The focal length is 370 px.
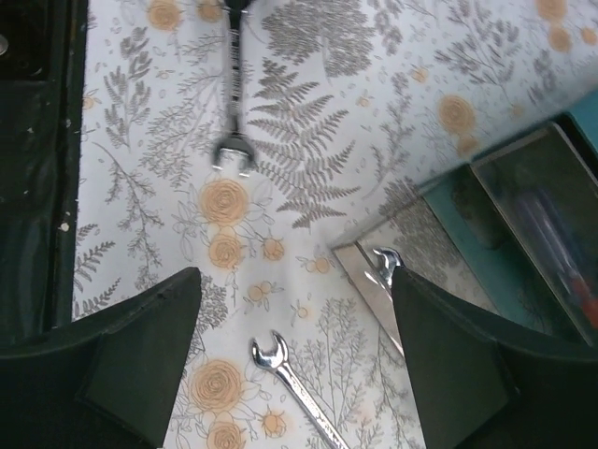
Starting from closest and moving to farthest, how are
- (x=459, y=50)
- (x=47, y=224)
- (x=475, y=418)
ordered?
(x=475, y=418) → (x=47, y=224) → (x=459, y=50)

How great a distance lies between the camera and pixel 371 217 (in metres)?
0.326

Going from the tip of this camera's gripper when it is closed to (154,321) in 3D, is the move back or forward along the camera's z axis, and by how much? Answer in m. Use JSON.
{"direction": "back", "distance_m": 0.048}

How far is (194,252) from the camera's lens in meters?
0.297

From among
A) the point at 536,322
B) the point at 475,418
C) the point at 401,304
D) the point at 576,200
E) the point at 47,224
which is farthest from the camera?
the point at 536,322

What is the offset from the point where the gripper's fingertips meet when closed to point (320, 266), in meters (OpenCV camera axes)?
(0.019, 0.013, 0.164)

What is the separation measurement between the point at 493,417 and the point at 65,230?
0.312 meters

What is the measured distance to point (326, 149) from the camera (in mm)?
328

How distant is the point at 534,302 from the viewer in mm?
339

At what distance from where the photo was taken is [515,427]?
0.217 feet

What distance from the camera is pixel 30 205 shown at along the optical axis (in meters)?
0.285

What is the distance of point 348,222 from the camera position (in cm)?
32.2

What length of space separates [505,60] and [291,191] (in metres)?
0.267

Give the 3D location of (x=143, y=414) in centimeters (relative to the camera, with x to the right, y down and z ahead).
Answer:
(-4.1, 4.8, 9.5)

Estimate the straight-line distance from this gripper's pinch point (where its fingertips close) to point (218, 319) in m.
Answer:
0.166

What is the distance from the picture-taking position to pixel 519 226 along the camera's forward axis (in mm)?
244

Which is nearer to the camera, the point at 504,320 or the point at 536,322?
the point at 504,320

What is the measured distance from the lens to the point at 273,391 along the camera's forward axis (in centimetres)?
29.3

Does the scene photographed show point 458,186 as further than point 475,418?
Yes

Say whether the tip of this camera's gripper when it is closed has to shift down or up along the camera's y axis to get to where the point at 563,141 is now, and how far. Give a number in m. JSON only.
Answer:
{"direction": "up", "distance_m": 0.063}

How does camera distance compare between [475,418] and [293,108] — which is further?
[293,108]

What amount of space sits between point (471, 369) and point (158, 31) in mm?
350

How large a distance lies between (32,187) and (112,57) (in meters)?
0.125

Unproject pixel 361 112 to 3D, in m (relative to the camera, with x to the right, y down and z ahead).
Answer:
(0.057, -0.107, 0.338)

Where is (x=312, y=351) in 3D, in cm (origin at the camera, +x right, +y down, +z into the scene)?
(1.1, 10.1, 30.3)

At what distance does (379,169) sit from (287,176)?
0.085 meters

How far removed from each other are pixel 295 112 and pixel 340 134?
0.045 metres
